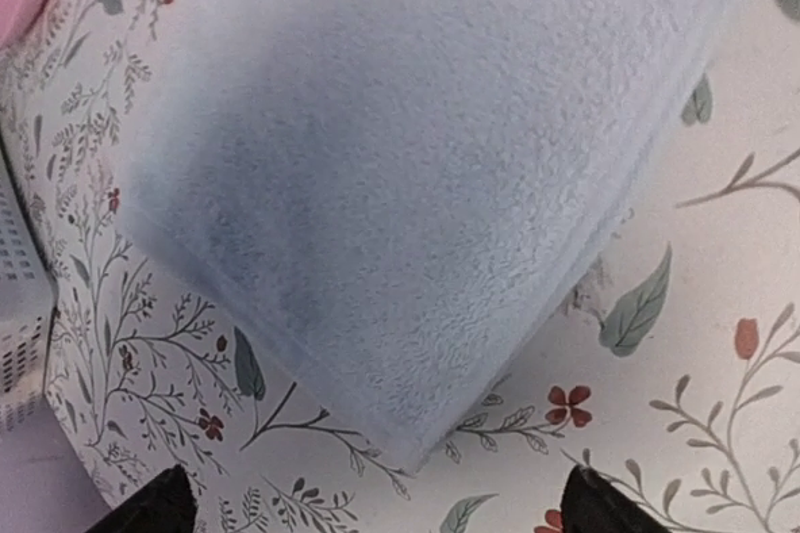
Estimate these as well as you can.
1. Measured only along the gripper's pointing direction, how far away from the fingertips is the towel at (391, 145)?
7.4 cm
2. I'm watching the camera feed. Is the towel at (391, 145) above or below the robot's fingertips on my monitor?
Above
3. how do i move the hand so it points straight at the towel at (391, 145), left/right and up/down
Right by 0.4 cm, then up by 6.2 cm
